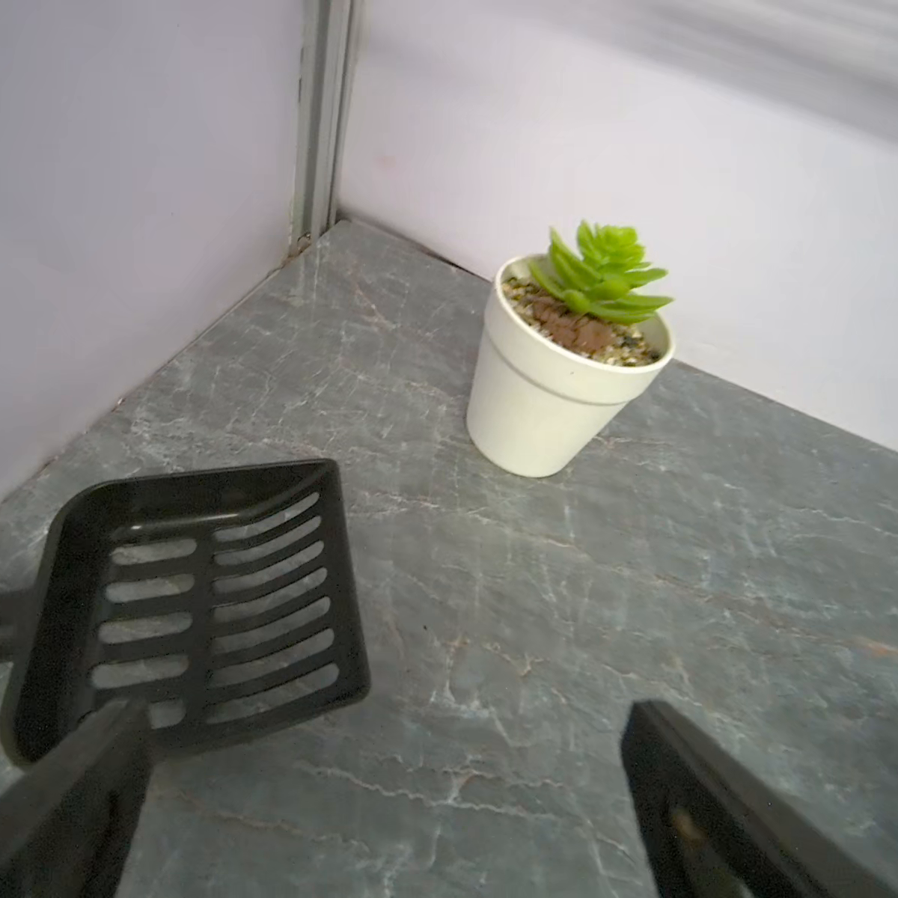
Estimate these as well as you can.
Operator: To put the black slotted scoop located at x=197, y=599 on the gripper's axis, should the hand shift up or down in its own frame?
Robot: Down.
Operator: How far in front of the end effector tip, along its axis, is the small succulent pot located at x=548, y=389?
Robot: 0.165 m.
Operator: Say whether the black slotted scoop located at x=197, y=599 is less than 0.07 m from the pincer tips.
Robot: No.
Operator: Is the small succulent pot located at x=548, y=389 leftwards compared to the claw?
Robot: No.
